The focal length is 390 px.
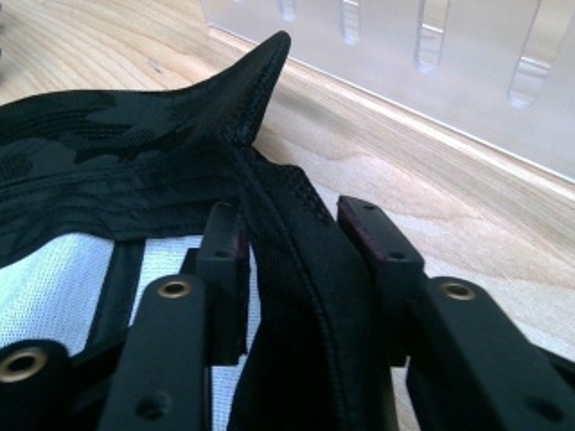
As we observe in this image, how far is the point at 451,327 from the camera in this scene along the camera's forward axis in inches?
2.55

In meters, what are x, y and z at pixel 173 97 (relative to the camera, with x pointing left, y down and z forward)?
(0.062, -0.064, 0.207)

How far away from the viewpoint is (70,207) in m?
0.170

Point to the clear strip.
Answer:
(464, 72)

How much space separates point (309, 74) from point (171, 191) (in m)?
0.104

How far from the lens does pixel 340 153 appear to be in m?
0.186

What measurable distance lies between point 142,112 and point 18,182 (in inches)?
2.72

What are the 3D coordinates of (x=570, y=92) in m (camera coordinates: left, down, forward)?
(-0.097, -0.042, 0.139)

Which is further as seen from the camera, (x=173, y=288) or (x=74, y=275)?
(x=74, y=275)

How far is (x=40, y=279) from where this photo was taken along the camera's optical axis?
0.152 m

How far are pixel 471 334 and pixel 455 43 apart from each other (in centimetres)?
12.9

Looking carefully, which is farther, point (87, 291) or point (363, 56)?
point (363, 56)

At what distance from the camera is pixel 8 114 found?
0.195 metres

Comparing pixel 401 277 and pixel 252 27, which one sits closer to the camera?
pixel 401 277

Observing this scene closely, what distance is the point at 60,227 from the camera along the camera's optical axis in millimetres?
167

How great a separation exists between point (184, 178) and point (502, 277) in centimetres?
13.0

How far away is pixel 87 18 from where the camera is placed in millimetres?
276

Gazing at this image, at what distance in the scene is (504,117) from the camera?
16.3 cm
